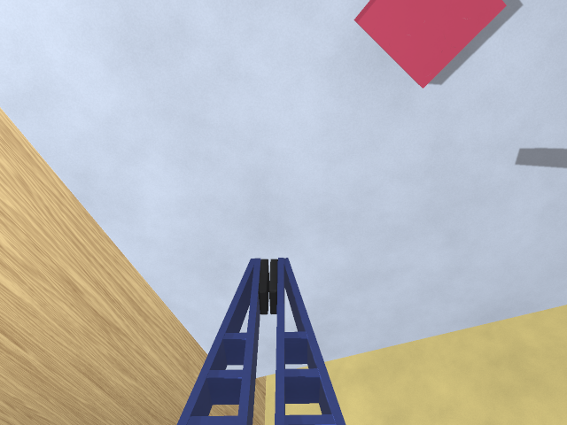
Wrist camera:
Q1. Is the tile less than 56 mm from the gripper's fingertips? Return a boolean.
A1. false

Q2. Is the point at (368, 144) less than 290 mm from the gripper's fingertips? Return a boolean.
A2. true

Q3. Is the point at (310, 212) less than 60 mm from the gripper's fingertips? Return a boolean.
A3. false

